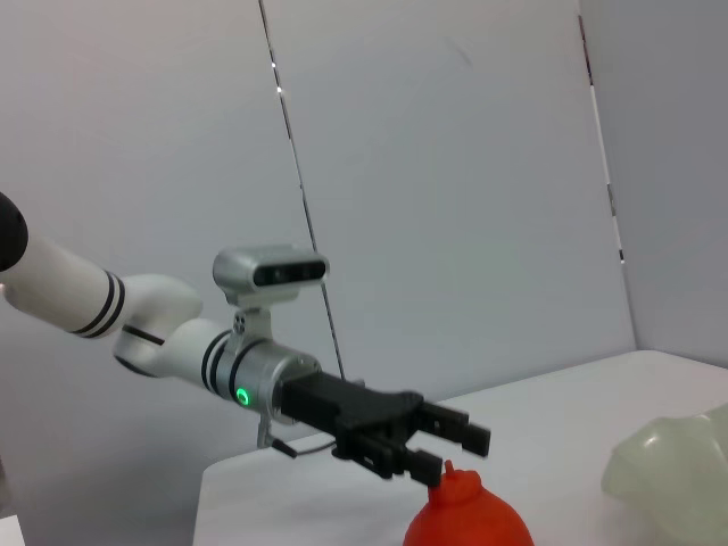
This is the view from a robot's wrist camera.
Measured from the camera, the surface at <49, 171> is 30 inches away.
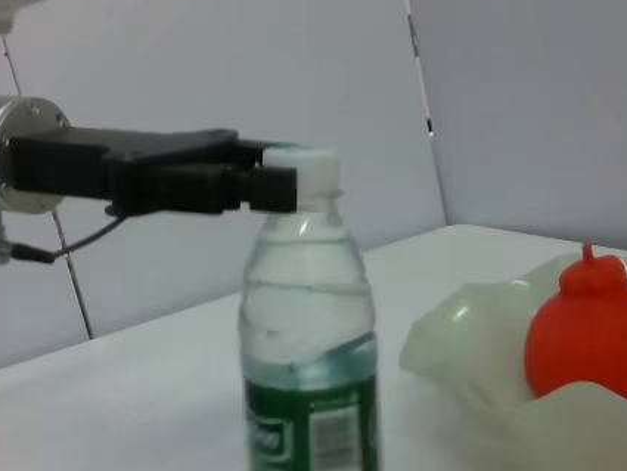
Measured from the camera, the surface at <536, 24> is 31 inches away.
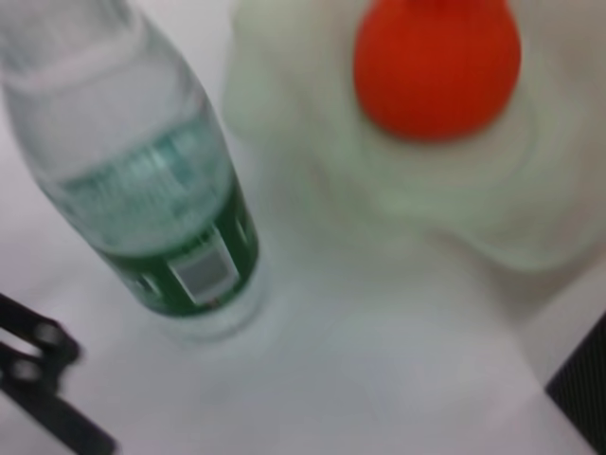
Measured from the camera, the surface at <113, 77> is 6 inches away.
